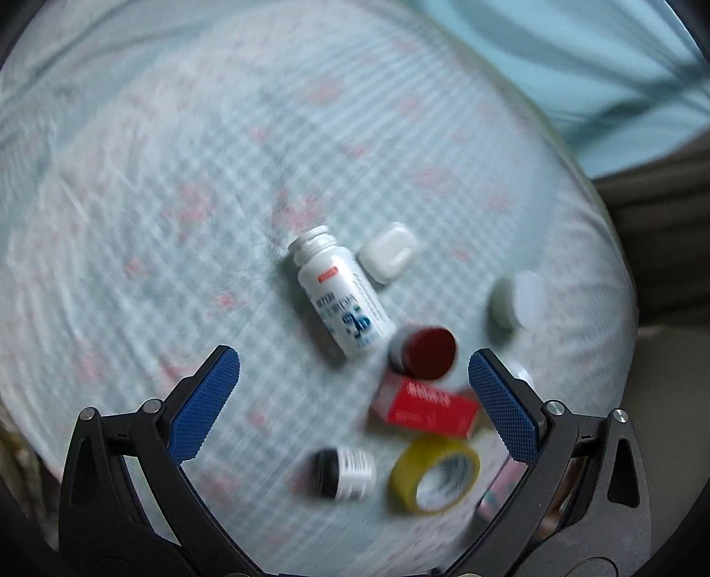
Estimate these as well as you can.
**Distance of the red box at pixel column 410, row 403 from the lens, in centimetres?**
Roughly 21.1 centimetres from the viewpoint.

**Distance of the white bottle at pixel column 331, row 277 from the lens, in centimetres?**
Roughly 20.9 centimetres from the viewpoint.

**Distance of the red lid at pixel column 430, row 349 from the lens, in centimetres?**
Roughly 22.6 centimetres from the viewpoint.

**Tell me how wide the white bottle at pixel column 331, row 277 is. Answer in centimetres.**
Probably around 4.7 centimetres.

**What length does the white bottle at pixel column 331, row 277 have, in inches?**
Somewhere around 4.2 inches.

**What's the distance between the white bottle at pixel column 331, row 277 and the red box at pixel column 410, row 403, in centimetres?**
approx 12.6 centimetres

